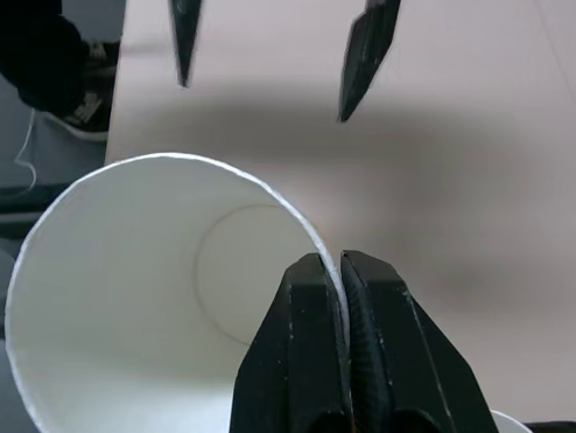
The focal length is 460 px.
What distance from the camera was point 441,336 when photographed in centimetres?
6.8

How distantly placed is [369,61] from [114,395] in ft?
0.532

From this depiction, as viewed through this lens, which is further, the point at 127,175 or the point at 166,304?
the point at 166,304

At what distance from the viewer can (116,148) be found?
35.0cm

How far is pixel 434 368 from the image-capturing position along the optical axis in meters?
0.063

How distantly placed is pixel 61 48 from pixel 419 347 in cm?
117.4

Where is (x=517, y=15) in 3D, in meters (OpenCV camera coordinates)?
(0.216, -0.189, 0.433)

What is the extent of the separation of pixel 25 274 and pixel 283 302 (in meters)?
0.055

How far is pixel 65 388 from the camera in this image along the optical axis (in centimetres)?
9.6

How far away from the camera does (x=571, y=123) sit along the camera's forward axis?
0.387 metres

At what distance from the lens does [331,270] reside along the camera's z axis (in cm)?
8.3

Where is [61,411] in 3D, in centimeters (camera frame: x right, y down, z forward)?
(-4.6, 4.0, 9.3)

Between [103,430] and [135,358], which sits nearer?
[103,430]

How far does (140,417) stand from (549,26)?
483 millimetres

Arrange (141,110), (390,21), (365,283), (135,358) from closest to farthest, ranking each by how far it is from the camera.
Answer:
(365,283)
(135,358)
(390,21)
(141,110)

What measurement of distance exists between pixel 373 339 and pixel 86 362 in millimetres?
72

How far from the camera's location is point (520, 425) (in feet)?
0.627

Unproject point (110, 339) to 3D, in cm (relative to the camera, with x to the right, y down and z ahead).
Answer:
(-4.5, 3.1, 11.6)

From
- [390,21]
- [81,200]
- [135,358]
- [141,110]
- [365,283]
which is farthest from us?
[141,110]

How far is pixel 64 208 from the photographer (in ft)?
0.310

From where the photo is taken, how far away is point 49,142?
1267 mm

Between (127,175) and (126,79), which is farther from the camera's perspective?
(126,79)

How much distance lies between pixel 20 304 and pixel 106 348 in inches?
1.10
